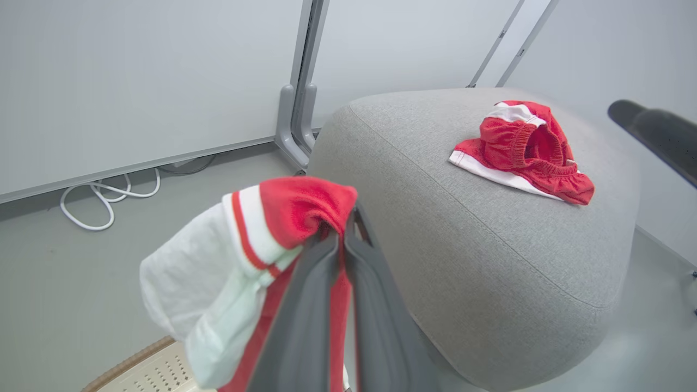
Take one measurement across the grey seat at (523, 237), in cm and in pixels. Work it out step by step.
True span ≈ 52.8 cm
Edge pixels: (417, 91), (599, 343)
Apparent span = √((599 − 417)² + (343 − 91)²) = 311 px
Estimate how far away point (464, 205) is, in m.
0.37
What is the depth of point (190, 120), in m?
0.60
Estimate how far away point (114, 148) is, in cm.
53.3
